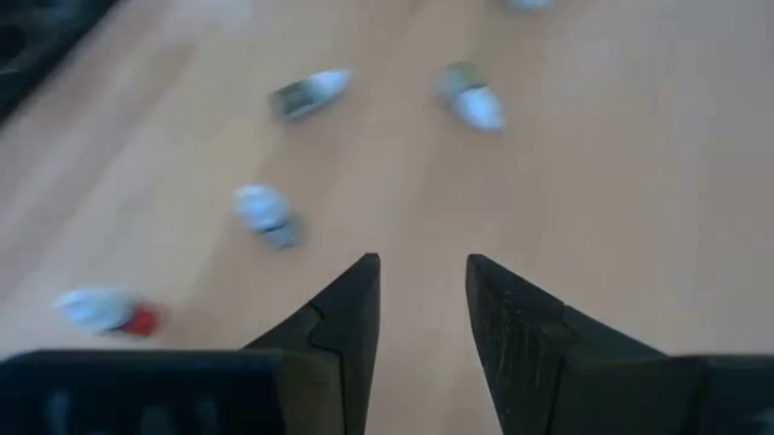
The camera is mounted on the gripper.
Imagine someone sliding the white cap located at (261,206) over to the white-capped bottle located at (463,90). Right or left, in the image? -> right
In the picture, does the path from the white cap located at (261,206) to the white-capped bottle go down or up? -> up
